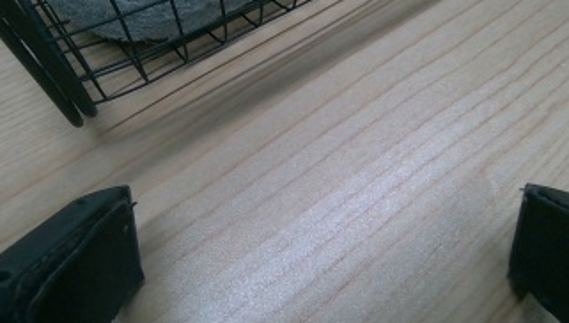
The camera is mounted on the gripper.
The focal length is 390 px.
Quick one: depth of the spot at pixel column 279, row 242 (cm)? 10.0 cm
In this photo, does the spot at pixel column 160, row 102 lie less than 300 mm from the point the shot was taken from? Yes
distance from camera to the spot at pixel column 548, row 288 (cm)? 7.7 cm
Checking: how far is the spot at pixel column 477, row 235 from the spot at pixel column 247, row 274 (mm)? 61 mm
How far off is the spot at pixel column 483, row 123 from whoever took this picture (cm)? 11.7 cm
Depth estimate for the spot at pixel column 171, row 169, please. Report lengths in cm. 11.1 cm
